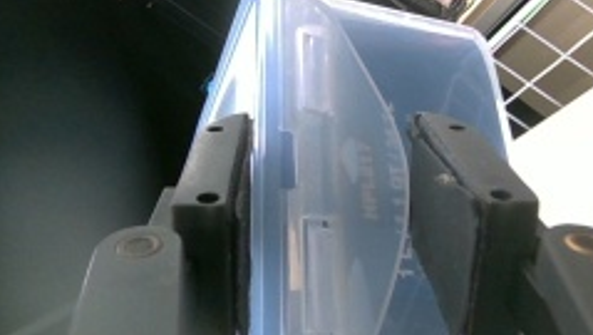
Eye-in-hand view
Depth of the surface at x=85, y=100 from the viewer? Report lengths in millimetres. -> 1435 mm.
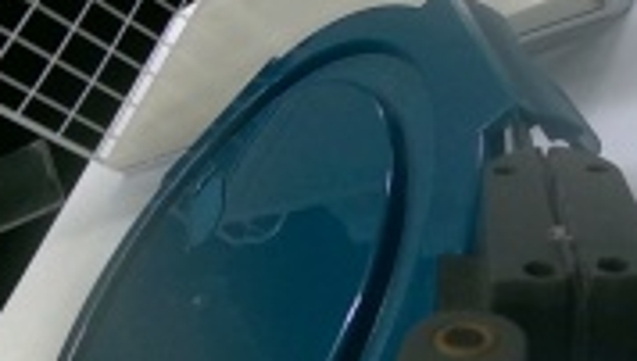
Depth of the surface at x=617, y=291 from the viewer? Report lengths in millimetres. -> 75 mm.
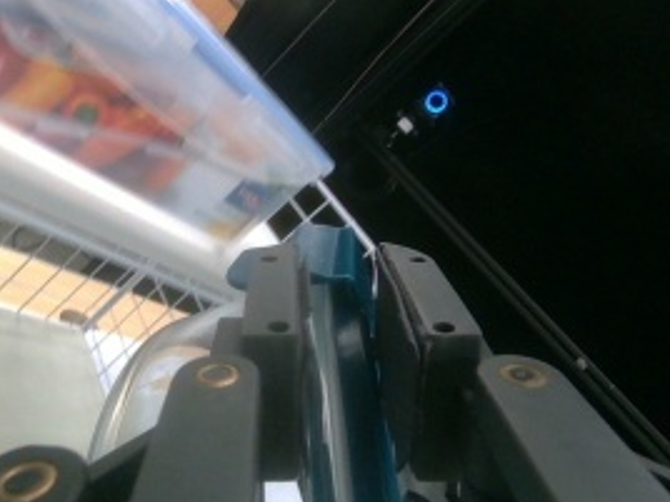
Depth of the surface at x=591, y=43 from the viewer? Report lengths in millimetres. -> 1317 mm.
